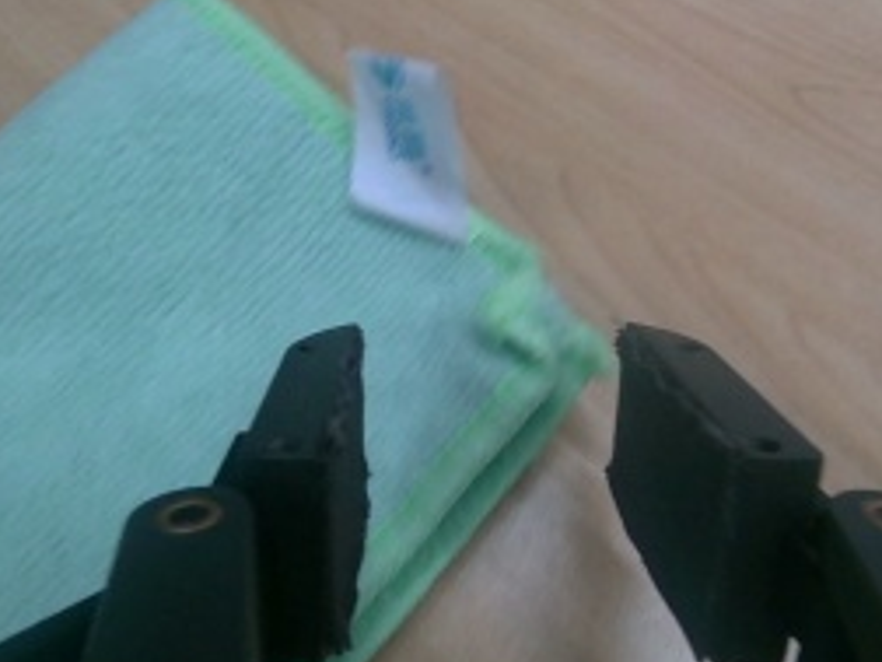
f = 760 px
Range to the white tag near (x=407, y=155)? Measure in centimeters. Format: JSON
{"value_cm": 16.0}
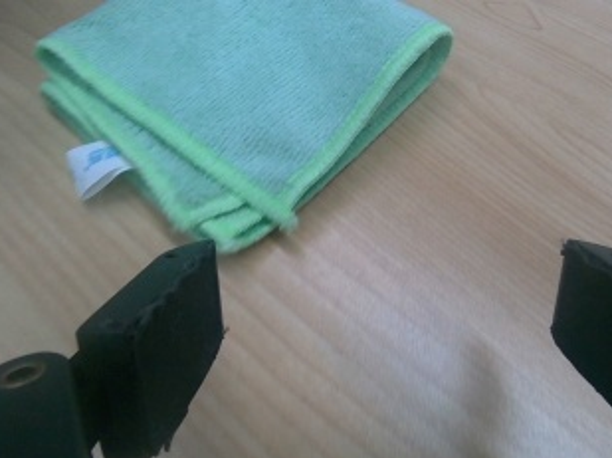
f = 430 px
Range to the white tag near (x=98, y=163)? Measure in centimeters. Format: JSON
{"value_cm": 15.2}
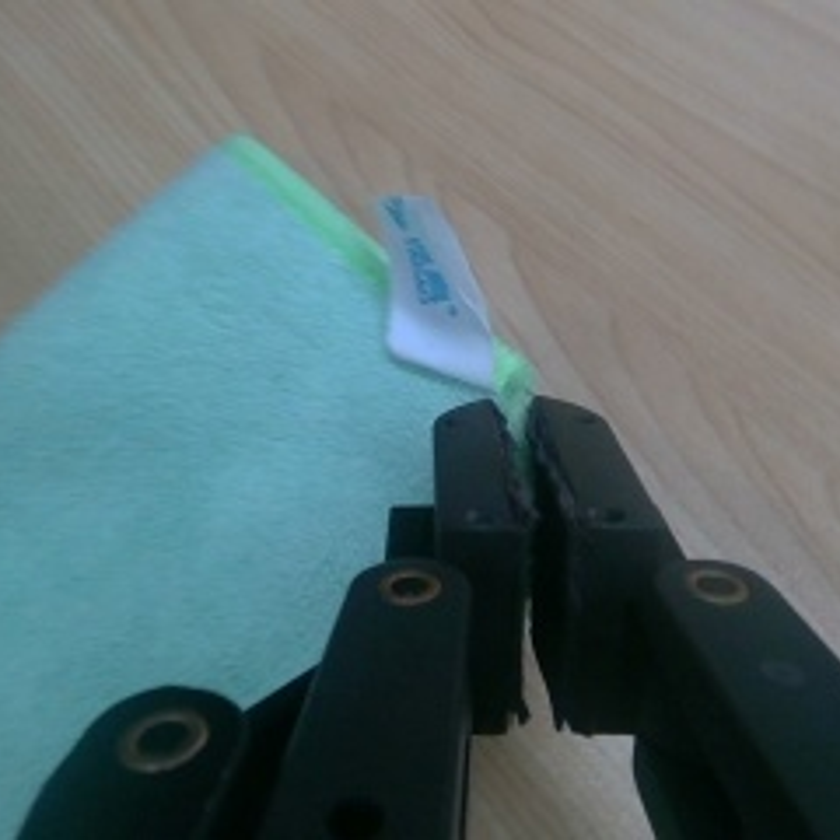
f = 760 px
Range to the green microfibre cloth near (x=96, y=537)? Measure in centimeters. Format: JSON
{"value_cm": 13.4}
